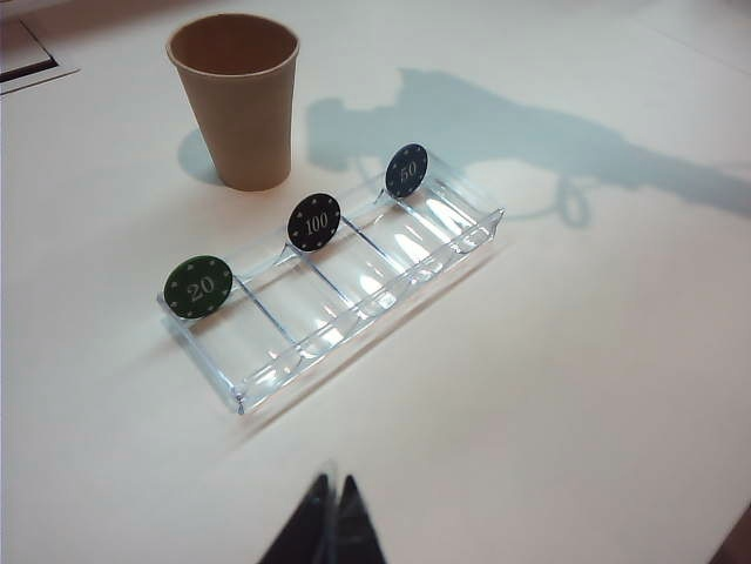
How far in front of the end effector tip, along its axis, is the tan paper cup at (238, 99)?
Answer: Along the tool axis, the tan paper cup at (238, 99) sits beyond the tool tip by 25.4 cm.
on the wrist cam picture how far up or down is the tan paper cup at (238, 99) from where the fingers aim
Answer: From the hand camera's perspective, the tan paper cup at (238, 99) is offset from the gripper centerline by 2.3 cm up.
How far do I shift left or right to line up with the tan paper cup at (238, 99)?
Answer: The side offset from the fingertips to the tan paper cup at (238, 99) works out to 7.8 cm to the left.
